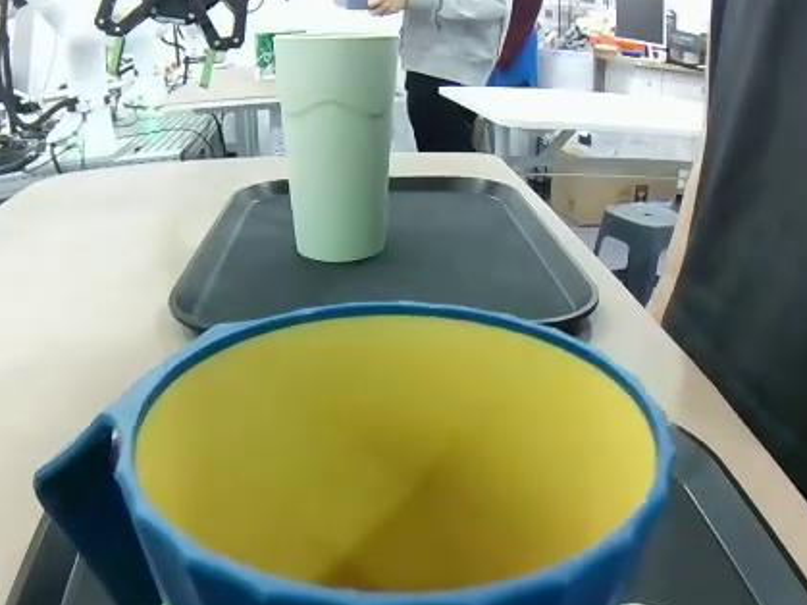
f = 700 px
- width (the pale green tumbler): 0.07 m
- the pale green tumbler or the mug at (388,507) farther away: the pale green tumbler
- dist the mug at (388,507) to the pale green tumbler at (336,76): 0.36 m
